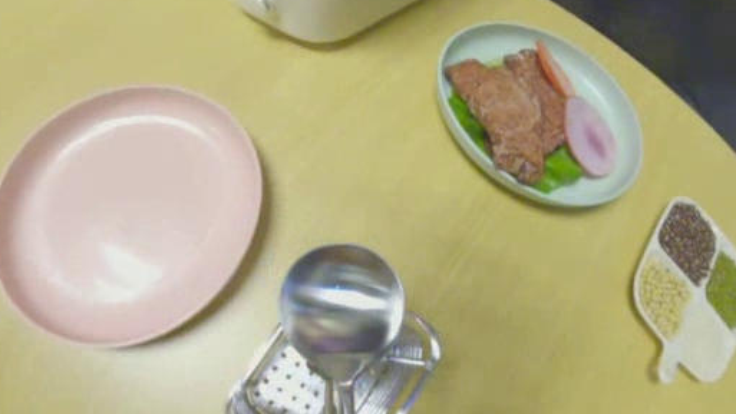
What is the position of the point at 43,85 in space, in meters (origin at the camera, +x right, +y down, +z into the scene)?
(-0.295, -0.156, 0.354)

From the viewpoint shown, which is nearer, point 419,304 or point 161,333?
point 161,333

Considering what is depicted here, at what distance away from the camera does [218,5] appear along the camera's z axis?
1.332 feet

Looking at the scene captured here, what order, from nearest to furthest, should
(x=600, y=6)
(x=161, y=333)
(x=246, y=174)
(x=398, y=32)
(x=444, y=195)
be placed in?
(x=161, y=333) < (x=246, y=174) < (x=444, y=195) < (x=398, y=32) < (x=600, y=6)

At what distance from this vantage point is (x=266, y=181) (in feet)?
1.134

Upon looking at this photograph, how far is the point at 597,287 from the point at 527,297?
6.9 cm

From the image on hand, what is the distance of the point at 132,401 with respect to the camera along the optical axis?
27.1 centimetres

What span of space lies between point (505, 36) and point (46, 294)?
0.463m

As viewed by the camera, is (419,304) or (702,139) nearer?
(419,304)

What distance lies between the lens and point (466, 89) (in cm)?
36.7

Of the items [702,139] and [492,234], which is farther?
[702,139]

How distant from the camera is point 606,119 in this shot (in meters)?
0.404

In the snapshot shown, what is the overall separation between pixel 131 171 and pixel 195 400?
20.0 cm

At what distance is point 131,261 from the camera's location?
30.3 centimetres

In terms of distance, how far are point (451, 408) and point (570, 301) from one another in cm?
13.7

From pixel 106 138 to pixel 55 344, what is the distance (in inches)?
7.31

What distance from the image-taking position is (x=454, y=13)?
44.2cm

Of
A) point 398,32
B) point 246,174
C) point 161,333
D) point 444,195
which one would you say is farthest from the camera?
point 398,32

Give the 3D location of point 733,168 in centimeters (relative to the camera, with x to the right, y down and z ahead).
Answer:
(43.2, -8.9, 43.8)

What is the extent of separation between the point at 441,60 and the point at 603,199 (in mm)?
181

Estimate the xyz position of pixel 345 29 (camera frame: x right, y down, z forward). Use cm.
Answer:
(-1.8, -17.8, 37.8)

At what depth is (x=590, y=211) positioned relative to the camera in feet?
1.230

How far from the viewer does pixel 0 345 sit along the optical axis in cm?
26.8
